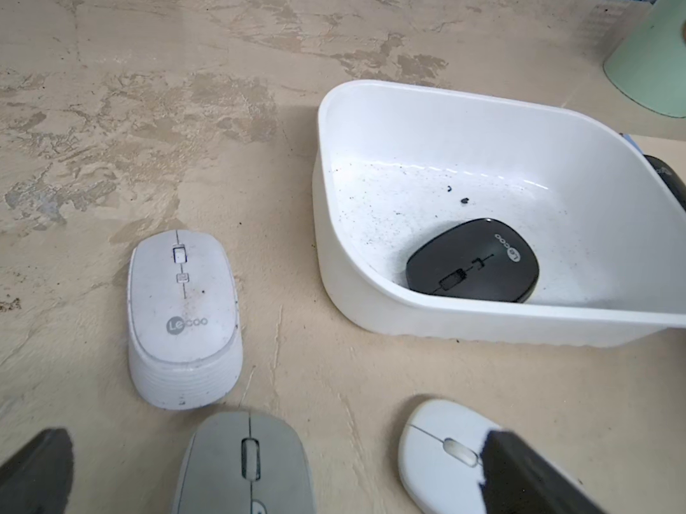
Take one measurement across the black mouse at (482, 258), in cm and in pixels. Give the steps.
Real size ≈ 7.8 cm
Opposite edges: (414, 253), (538, 263)
Apparent size = √((538 - 414)² + (263 - 253)²) = 124 px
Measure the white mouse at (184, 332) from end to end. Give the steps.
Real size ≈ 9.3 cm
Opposite edges: (182, 230), (186, 407)
Apparent size = √((186 - 182)² + (407 - 230)²) = 177 px
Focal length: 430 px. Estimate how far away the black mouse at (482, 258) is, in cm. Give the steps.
Distance = focal length × real size / apparent size = 430 × 7.8 / 124 = 27.0 cm
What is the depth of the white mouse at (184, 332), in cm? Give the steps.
Distance = focal length × real size / apparent size = 430 × 9.3 / 177 = 22.6 cm
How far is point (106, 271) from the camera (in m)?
0.249
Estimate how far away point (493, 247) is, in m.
0.267
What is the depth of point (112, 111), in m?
0.326
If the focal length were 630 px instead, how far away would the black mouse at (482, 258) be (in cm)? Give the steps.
Distance = focal length × real size / apparent size = 630 × 7.8 / 124 = 39.6 cm
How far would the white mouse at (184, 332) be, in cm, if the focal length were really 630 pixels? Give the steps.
Distance = focal length × real size / apparent size = 630 × 9.3 / 177 = 33.1 cm
